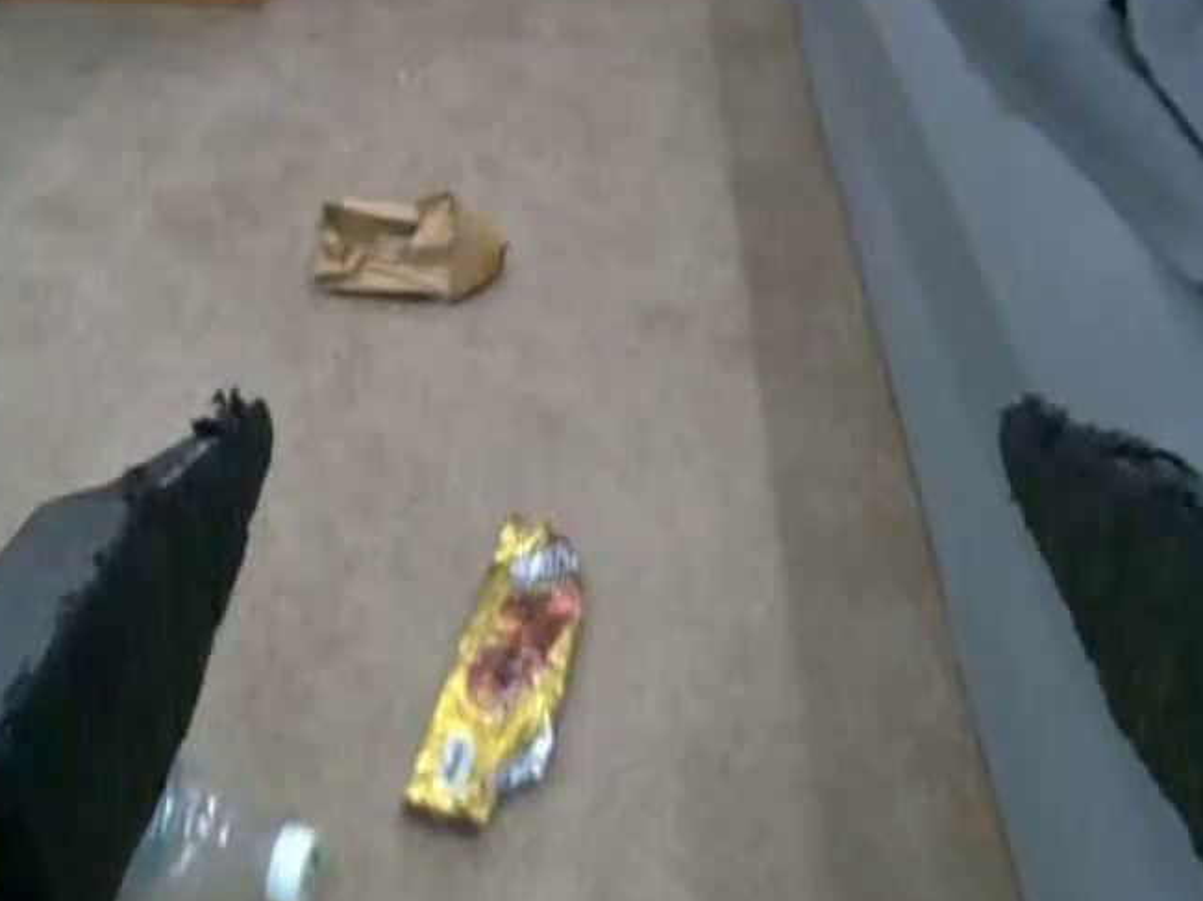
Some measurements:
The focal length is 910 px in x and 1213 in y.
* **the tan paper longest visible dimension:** 18 centimeters
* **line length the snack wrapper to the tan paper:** 38 centimeters
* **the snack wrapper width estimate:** 7 centimeters
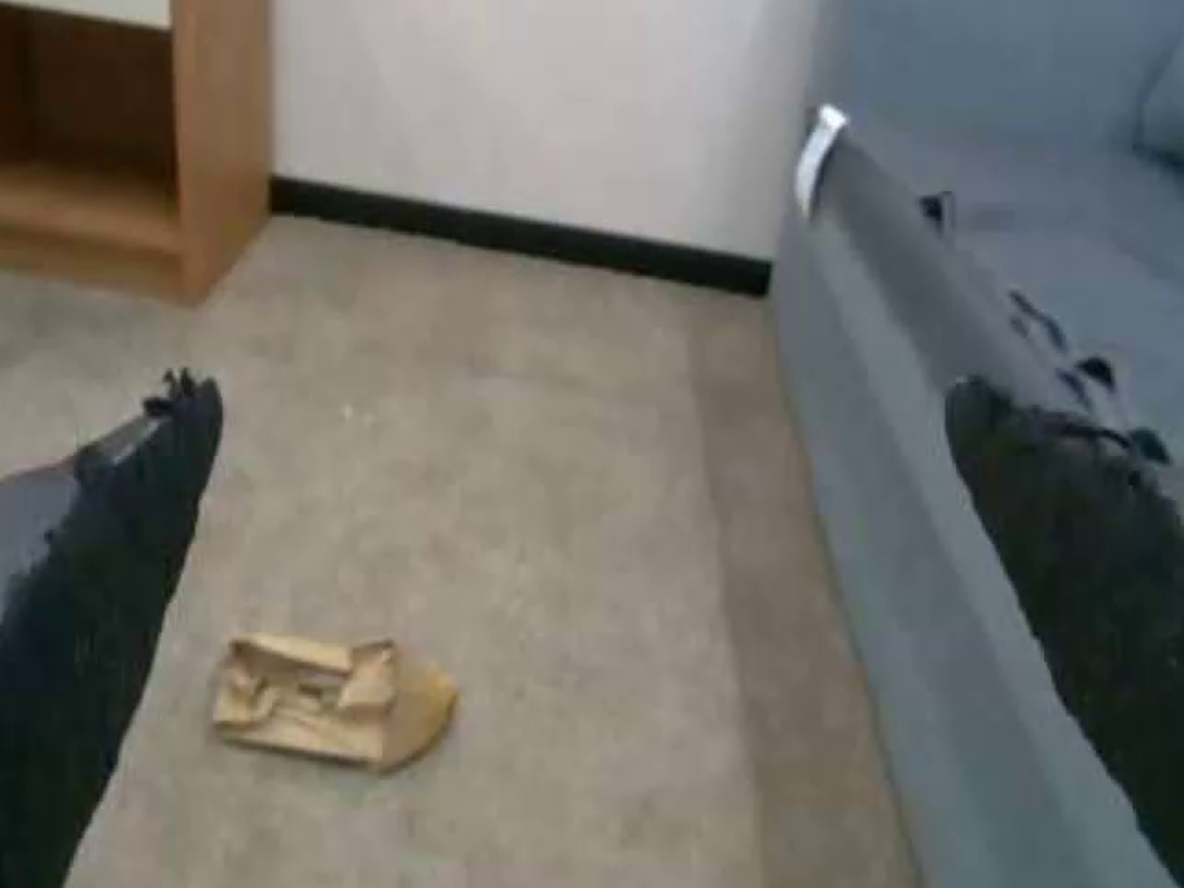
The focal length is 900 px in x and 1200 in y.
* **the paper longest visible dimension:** 18 centimeters
